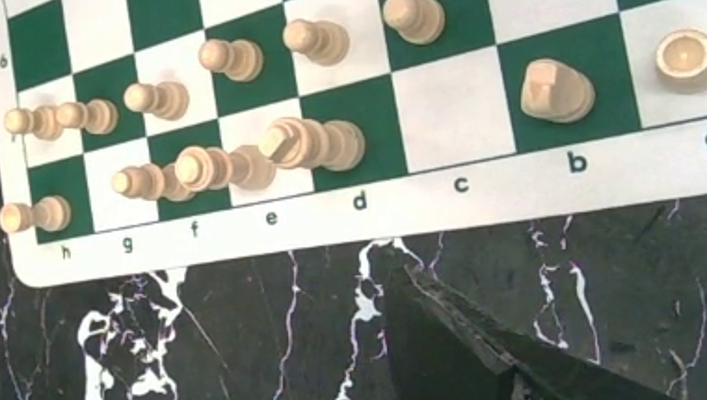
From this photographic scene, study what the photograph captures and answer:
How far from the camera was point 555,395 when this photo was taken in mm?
91

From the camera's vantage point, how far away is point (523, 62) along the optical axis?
275 millimetres

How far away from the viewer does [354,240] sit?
301mm

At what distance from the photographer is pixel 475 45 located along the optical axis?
0.281 m

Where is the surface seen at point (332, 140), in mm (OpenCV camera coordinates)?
(-8, -21, 284)

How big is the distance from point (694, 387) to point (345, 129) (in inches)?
5.26

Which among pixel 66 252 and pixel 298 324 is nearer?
pixel 298 324

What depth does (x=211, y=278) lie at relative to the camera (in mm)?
327

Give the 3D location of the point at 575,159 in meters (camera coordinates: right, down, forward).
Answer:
(0.068, -0.013, 0.270)

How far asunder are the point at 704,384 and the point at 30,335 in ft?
0.918

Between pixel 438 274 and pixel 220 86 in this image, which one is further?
pixel 220 86

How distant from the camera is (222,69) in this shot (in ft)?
0.969

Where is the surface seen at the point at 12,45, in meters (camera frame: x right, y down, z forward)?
(-0.164, -0.075, 0.366)

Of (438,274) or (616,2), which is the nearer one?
(616,2)

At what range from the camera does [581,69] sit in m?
0.268

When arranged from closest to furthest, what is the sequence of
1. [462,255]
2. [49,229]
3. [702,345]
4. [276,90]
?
[702,345] < [462,255] < [276,90] < [49,229]

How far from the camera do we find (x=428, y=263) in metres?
0.291

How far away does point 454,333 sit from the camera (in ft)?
0.378

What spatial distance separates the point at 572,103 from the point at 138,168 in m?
0.152

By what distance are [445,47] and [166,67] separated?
0.386ft

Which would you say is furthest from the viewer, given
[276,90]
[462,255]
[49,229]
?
[49,229]

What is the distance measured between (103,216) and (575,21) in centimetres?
20.6

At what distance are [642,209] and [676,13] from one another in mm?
58
